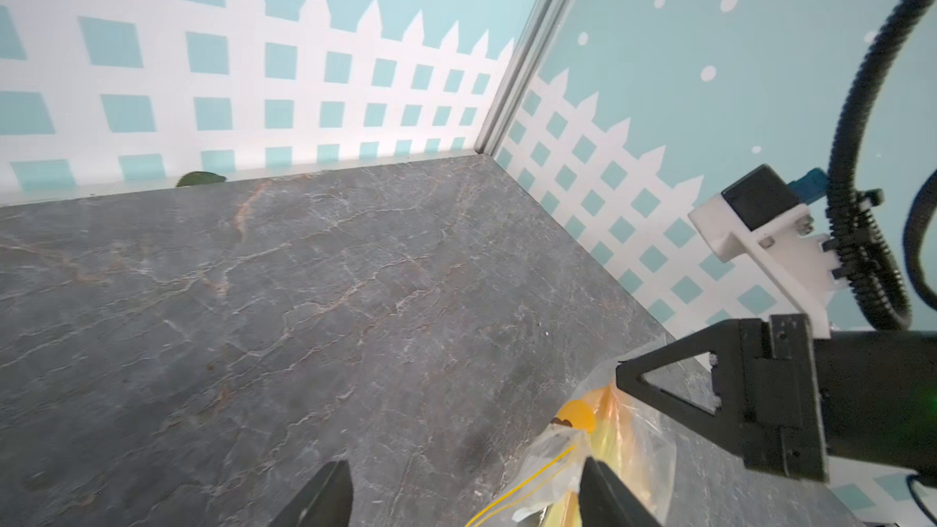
* **lateral correction for the ribbed black hose at (x=867, y=259):** Right: 204 mm
* **Gripper-view vertical move to the ribbed black hose at (x=867, y=259):** Up
* **fingertip plane to the ribbed black hose at (x=867, y=259):** 100 mm
